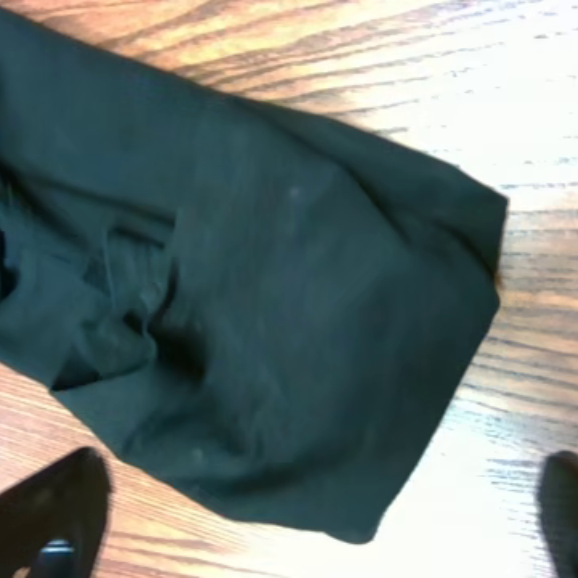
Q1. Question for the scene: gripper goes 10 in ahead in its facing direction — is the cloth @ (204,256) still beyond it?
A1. no

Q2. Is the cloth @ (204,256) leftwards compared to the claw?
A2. yes

